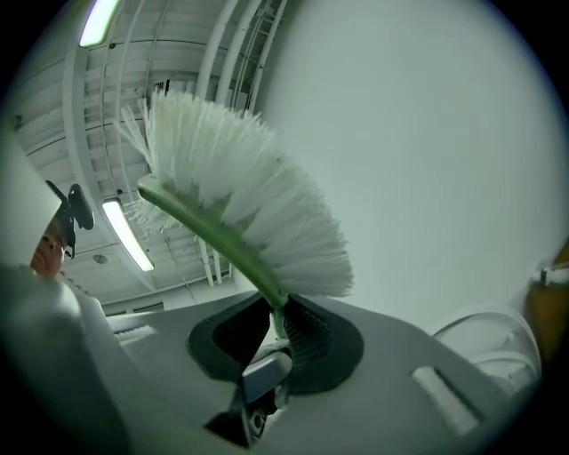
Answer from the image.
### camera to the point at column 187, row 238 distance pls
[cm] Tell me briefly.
The range from the camera to the point at column 187, row 238 is 166.7 centimetres.

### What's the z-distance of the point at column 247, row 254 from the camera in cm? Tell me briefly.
The distance between the lens and the point at column 247, row 254 is 8.4 centimetres.

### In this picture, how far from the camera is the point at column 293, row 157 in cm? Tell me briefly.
The point at column 293, row 157 sits 74.5 centimetres from the camera.

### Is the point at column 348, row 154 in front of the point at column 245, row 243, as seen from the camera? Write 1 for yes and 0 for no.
0

